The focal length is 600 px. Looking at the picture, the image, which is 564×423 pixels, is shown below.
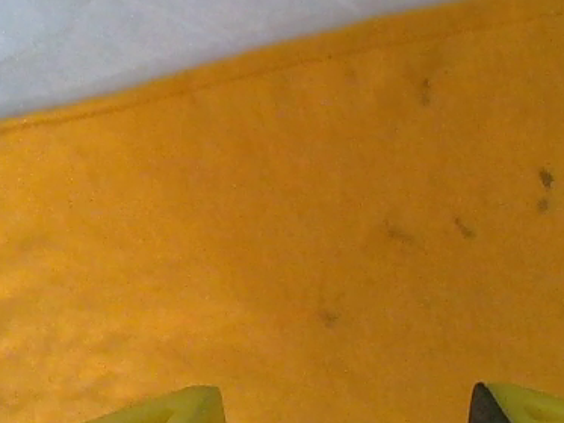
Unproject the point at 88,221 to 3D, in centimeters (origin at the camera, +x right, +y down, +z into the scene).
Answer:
(-5.4, 0.3, 17.4)

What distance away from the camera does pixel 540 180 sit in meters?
0.13

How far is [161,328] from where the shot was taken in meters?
0.18

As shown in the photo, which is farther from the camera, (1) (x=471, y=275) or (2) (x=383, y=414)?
(2) (x=383, y=414)

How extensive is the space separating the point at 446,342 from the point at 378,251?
30 mm

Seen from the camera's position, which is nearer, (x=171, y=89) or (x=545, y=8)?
(x=545, y=8)

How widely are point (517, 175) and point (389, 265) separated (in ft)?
0.13

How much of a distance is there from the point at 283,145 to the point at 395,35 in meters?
0.04

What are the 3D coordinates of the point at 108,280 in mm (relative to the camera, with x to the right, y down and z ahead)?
(-50, 20, 178)

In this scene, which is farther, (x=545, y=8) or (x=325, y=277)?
(x=325, y=277)

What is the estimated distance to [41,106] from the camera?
6.69 inches

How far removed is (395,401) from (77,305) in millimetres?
98

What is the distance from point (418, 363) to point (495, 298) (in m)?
0.03

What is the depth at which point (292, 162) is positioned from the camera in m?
0.15

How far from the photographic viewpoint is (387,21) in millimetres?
131

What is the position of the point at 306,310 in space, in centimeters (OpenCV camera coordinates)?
(0.7, 2.7, 16.1)

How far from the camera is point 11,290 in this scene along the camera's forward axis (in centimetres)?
19.1

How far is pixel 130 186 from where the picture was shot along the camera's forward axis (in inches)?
6.51

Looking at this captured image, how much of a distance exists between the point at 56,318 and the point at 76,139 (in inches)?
2.29

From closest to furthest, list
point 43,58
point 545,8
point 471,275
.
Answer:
point 545,8, point 471,275, point 43,58

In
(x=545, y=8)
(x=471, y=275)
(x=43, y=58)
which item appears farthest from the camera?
(x=43, y=58)

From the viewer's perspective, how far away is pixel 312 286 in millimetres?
158

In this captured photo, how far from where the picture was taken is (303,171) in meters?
0.15
